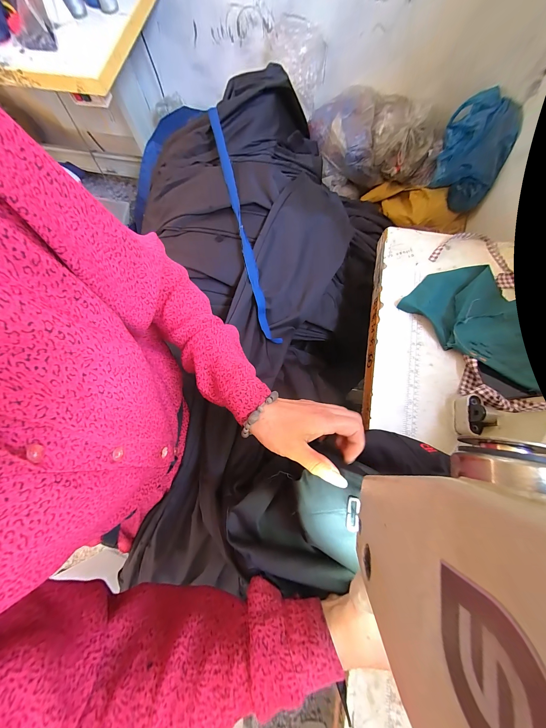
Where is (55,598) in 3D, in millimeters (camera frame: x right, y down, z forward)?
(-219, 236, 249)

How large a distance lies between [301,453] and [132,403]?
16.9cm

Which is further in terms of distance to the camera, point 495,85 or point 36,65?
point 495,85

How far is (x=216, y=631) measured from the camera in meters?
0.235

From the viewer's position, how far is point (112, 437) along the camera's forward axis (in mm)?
204

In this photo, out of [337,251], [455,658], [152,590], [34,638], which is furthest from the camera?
[337,251]

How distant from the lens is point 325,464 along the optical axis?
0.253 meters

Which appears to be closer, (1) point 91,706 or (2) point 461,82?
(1) point 91,706

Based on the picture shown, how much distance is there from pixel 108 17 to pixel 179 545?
1.442 metres

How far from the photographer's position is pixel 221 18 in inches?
34.51

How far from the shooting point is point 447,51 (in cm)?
84.4

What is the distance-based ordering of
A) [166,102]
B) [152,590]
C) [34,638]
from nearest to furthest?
[34,638]
[152,590]
[166,102]

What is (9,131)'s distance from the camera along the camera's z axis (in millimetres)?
143

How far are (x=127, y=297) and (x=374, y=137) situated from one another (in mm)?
1208

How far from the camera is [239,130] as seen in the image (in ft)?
1.810

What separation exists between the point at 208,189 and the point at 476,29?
3.582 feet

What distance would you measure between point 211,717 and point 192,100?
73.96 inches

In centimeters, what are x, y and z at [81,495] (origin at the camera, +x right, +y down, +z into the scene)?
(-15.0, 10.3, 19.3)

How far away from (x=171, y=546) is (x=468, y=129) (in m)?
1.519

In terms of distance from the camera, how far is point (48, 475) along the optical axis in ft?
0.569

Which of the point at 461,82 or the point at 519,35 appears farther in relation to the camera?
the point at 461,82

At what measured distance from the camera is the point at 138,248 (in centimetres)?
23.6

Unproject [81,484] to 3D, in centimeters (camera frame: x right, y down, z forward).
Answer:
(-15.0, 9.4, 19.3)
